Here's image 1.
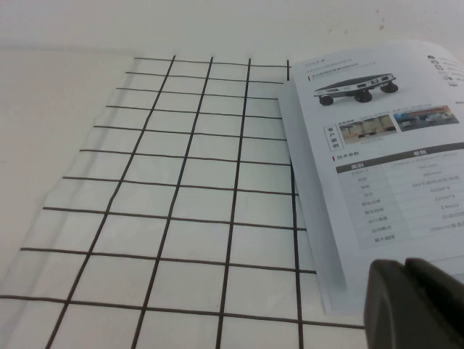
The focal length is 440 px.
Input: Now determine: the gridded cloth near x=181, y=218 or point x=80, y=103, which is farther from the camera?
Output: point x=80, y=103
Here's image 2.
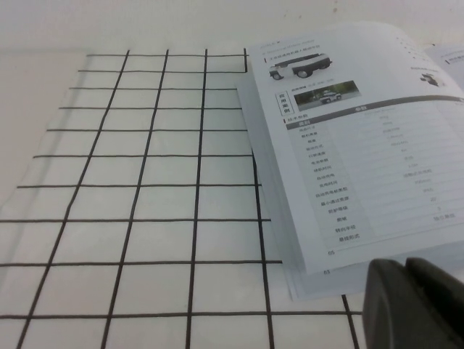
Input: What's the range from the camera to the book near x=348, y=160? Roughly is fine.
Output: roughly 31cm
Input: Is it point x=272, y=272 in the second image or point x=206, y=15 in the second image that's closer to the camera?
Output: point x=272, y=272 in the second image
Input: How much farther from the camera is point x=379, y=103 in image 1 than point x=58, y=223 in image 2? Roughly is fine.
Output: 6cm
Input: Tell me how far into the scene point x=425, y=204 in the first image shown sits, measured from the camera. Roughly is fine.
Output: roughly 29cm
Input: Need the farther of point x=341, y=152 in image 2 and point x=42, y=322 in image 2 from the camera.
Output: point x=341, y=152 in image 2
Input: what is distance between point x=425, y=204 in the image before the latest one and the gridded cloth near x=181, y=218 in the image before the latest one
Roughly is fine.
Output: roughly 17cm
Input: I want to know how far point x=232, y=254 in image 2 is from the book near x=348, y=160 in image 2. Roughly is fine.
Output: roughly 11cm
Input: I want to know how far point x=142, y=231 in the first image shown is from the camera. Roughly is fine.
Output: roughly 31cm
